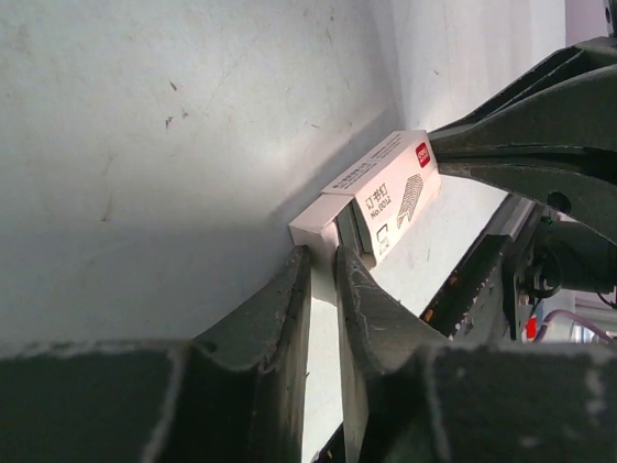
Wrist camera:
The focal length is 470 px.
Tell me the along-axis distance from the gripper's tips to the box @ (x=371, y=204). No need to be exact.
2 cm
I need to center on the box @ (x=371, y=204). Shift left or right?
right
